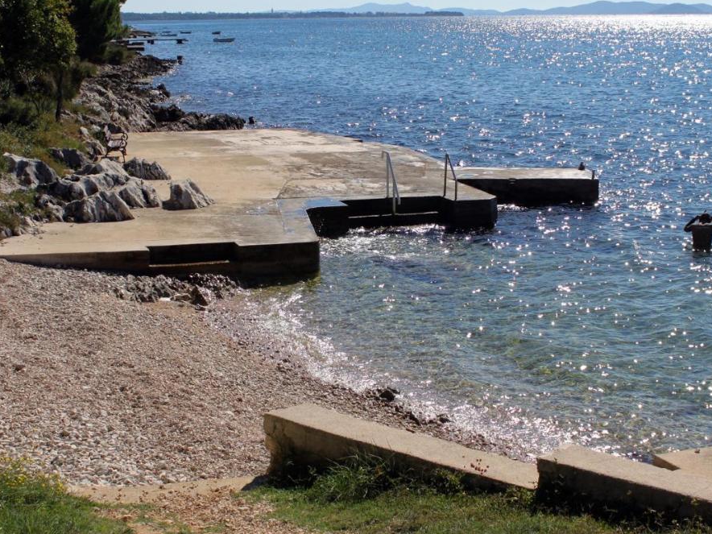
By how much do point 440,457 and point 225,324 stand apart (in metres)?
7.71

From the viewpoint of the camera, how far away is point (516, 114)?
161 feet

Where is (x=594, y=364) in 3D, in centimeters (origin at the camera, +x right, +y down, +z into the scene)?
(337, 137, 1357)

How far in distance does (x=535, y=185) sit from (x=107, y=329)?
51.1 feet

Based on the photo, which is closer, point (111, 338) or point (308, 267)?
point (111, 338)

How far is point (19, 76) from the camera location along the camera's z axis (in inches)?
1011

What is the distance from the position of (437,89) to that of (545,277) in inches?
1874

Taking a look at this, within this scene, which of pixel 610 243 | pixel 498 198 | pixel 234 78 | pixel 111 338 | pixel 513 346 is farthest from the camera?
pixel 234 78

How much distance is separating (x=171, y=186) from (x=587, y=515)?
1487 centimetres

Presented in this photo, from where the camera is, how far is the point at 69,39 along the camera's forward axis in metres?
25.5

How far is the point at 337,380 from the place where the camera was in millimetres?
12681

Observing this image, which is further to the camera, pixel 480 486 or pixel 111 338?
pixel 111 338

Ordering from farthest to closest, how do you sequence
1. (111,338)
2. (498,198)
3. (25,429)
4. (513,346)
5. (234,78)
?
(234,78) → (498,198) → (513,346) → (111,338) → (25,429)

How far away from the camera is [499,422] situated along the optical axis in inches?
456

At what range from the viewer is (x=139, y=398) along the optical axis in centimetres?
1015

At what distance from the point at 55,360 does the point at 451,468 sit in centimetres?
547

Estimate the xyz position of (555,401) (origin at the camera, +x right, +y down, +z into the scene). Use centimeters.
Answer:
(254, 171, 1224)

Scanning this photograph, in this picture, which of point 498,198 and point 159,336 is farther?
point 498,198

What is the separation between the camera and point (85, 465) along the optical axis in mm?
8204

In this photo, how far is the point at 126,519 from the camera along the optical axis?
268 inches

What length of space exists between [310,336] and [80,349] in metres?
3.98

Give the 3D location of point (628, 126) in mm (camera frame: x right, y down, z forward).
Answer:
(12779, -6615, 44874)

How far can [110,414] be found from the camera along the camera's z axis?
31.3 feet
